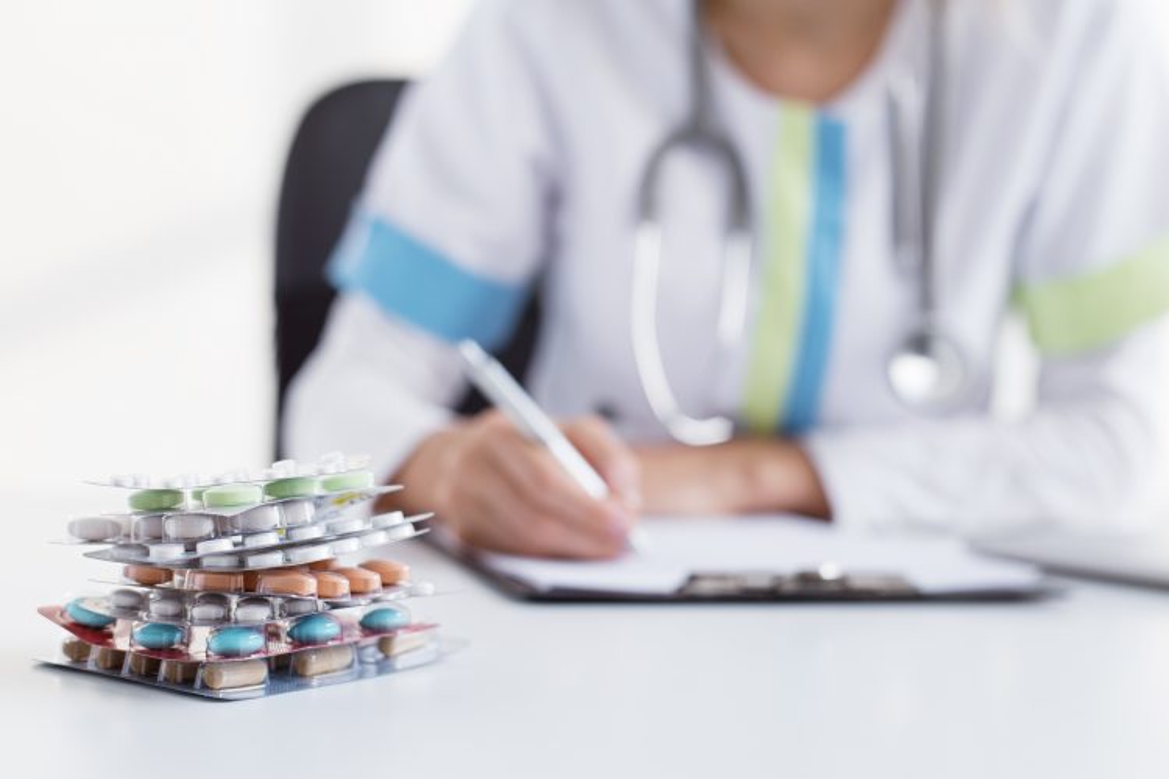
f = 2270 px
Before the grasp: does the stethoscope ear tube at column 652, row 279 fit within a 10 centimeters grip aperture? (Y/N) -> Y
